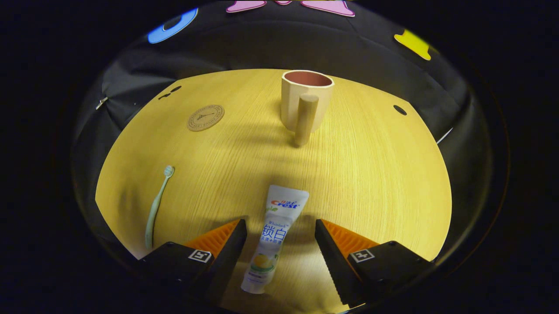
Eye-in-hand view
is pixel column 302, row 108 nearer to camera compared to pixel column 334, row 131
(yes/no)
Yes.
is pixel column 351, row 157 nearer to camera compared to pixel column 172, row 134
(yes/no)
Yes.
is pixel column 184, row 76 nearer to camera compared to pixel column 227, row 192
(yes/no)
No.
Say the depth of pixel column 226, row 219. Answer in centimetres. Round it. Say it as you would aloud.
Sixteen centimetres.
